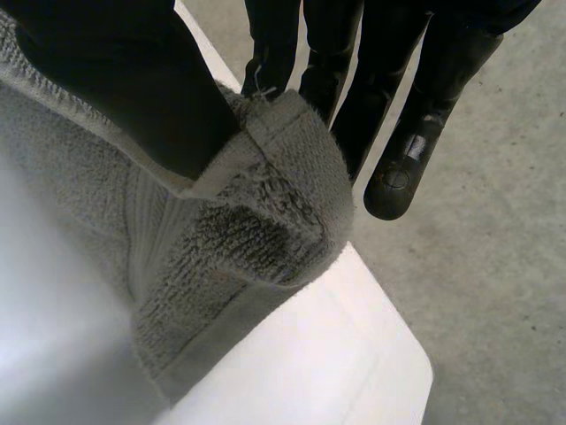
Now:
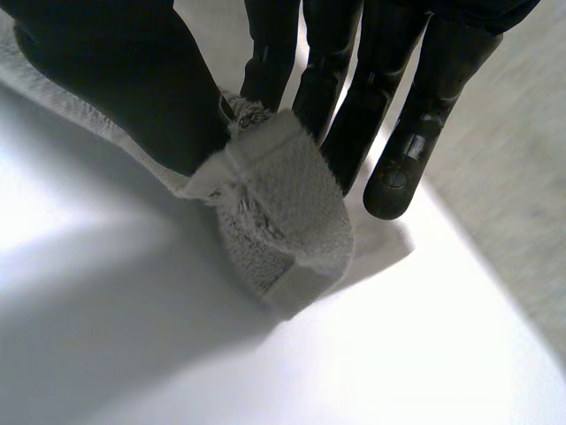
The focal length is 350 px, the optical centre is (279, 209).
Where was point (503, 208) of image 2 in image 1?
[390, 245]
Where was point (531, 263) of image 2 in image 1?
[409, 285]
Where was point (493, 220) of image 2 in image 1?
[384, 253]
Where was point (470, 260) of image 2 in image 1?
[363, 284]
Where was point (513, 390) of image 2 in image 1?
[371, 373]
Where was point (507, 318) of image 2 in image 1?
[385, 325]
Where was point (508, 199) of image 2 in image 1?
[392, 239]
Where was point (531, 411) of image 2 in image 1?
[382, 385]
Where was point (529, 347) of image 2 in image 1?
[399, 345]
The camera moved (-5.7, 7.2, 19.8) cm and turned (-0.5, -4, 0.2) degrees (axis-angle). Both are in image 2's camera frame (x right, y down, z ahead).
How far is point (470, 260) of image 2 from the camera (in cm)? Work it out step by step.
Match in image 1: (363, 284)
Lens distortion: small
With the camera's turn undone = (363, 284) rotated by (0.5, 4, -0.2) degrees = (389, 282)
Shift in x = 389 - 470 = -81 px
Pixels from centre = 389 - 279 = 110 px
Depth = (focal length × move right - pixels from centre × move ahead) / shift = (350 × (-5.7) - 110 × 19.8) / (-81) = (-1995 - 2178) / (-81) = -4173 / (-81) = 51.5 cm
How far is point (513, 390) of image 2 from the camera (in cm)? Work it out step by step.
Match in image 1: (371, 373)
Lens distortion: small
With the camera's turn undone = (371, 373) rotated by (0.5, 4, -0.2) degrees = (398, 372)
Shift in x = 398 - 513 = -115 px
Pixels from centre = 398 - 279 = 119 px
Depth = (focal length × move right - pixels from centre × move ahead) / shift = (350 × (-5.7) - 119 × 19.8) / (-115) = (-1995 - 2356.2) / (-115) = -4351.2 / (-115) = 37.8 cm
